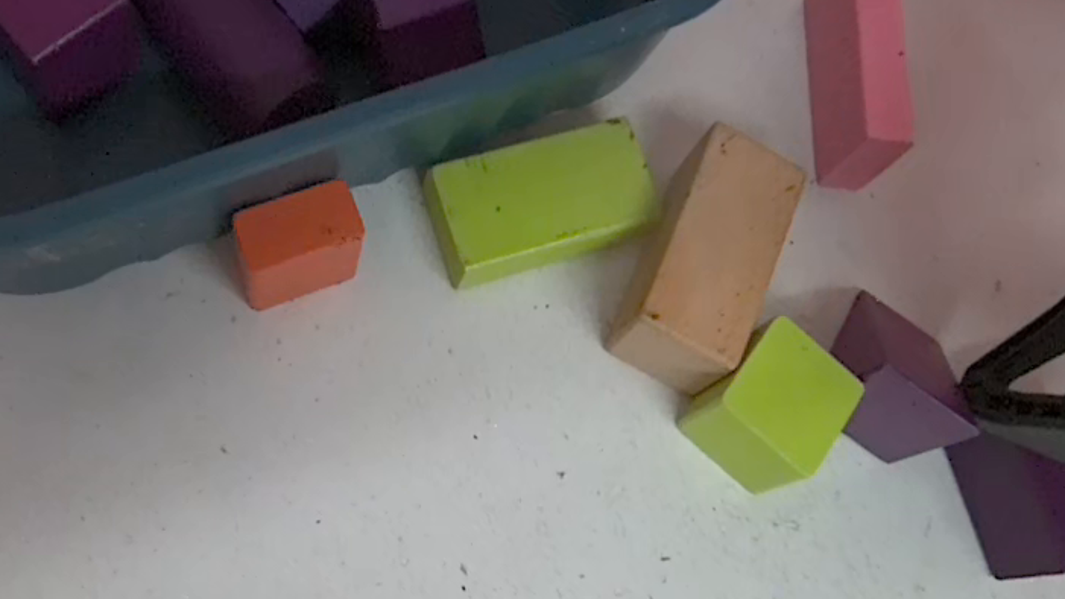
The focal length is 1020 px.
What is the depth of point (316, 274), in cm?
25.8
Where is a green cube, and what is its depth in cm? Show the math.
Pixel: (769, 415)
Opposite edges: (725, 470), (828, 355)
Span in pixels = √((828 − 725)² + (470 − 355)²) = 154 px
Actual span ≈ 3.8 cm
Distance from the camera = focal length × actual span / span in pixels = 1020 × 3.8 / 154 = 25.2 cm
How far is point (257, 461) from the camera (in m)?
0.257
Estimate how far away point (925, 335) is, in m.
0.290
